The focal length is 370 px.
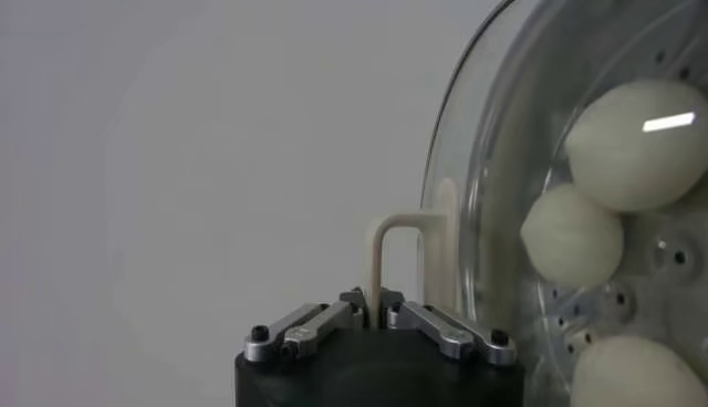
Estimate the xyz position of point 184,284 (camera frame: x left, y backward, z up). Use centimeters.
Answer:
(25.1, -52.9, -11.6)

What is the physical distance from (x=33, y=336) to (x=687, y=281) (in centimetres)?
73.6

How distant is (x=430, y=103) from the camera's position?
52.6cm

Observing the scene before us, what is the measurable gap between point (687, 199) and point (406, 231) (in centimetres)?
35.9

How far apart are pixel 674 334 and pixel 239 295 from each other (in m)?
0.48

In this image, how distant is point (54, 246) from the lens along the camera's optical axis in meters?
0.52

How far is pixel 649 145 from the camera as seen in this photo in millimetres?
189

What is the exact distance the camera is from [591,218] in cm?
22.8

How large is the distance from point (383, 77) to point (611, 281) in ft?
1.22

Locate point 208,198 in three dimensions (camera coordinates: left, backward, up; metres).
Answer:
(0.213, -0.526, 0.010)

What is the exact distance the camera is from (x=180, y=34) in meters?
0.51

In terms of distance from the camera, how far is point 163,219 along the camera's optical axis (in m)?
0.53

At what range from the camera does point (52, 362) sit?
20.48 inches

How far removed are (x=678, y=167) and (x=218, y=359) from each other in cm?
56.3

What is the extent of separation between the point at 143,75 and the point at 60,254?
28.4 cm

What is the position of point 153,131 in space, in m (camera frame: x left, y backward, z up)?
(0.290, -0.518, 0.106)

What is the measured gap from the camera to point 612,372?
0.20 m

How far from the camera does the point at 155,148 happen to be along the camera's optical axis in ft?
1.71
